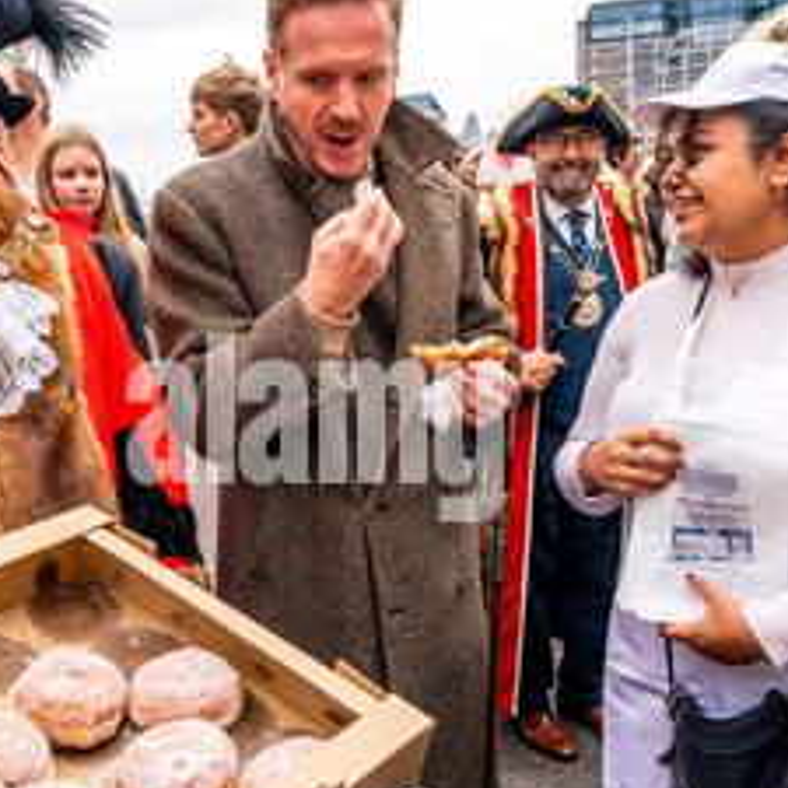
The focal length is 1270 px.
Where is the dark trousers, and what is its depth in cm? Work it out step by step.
Pixel: (565, 597)
Edge pixels: (562, 439), (565, 712)
Size in pixels = √((565 - 562)² + (712 - 439)²) = 273 px
Real size ≈ 63.8 cm
Depth = focal length × real size / size in pixels = 1270 × 63.8 / 273 = 296.8 cm
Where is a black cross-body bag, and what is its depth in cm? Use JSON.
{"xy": [765, 730], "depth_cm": 148.5}
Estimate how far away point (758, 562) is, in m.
1.49
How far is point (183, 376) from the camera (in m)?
1.69
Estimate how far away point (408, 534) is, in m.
1.75
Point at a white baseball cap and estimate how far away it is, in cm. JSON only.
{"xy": [758, 82], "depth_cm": 151.4}
